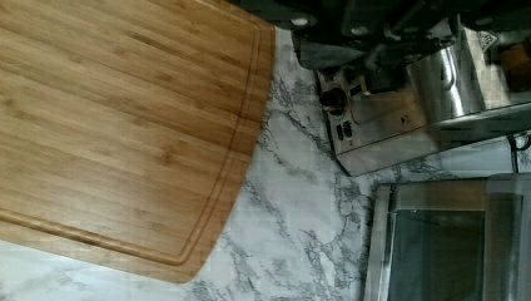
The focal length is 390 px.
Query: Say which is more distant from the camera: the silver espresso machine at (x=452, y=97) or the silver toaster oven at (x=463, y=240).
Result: The silver toaster oven
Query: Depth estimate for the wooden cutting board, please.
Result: 36.5 cm
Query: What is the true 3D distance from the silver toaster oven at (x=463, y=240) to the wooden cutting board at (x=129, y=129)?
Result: 34.8 cm
